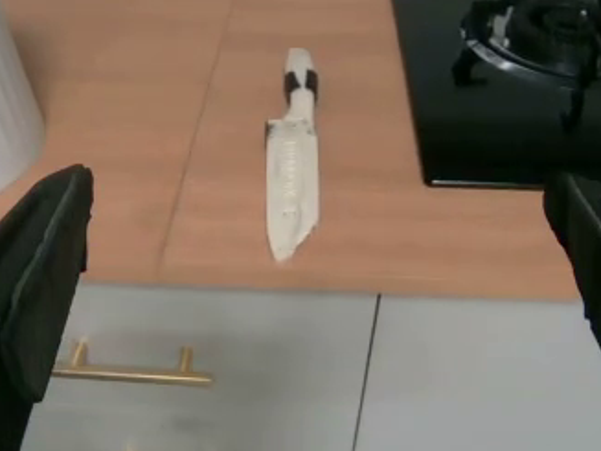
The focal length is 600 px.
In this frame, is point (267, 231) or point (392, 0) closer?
point (267, 231)

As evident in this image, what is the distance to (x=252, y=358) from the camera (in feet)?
1.661

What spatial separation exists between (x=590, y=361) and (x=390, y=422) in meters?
0.200

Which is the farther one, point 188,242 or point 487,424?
point 487,424

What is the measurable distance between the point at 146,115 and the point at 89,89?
0.244ft

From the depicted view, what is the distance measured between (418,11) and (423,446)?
0.475 meters

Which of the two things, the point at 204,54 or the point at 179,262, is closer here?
the point at 179,262

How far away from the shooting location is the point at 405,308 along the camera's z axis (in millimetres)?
438

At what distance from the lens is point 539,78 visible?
0.577 meters

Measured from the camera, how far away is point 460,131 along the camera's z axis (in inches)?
20.27

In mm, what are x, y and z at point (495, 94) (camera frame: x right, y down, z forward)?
(179, -121, 555)

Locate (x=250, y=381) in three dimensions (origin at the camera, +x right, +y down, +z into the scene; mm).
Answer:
(-45, 140, 542)

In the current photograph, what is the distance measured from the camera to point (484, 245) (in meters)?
0.425

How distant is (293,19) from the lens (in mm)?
672

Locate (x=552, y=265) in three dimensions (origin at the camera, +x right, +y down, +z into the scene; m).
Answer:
(0.170, 0.027, 0.413)

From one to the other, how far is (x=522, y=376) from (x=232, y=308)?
0.251 m

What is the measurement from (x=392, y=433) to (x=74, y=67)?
488 mm

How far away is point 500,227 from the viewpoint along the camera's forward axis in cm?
43.8

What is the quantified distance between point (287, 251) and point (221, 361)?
15.7cm

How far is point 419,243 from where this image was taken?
0.425 meters

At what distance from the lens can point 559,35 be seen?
60.3cm
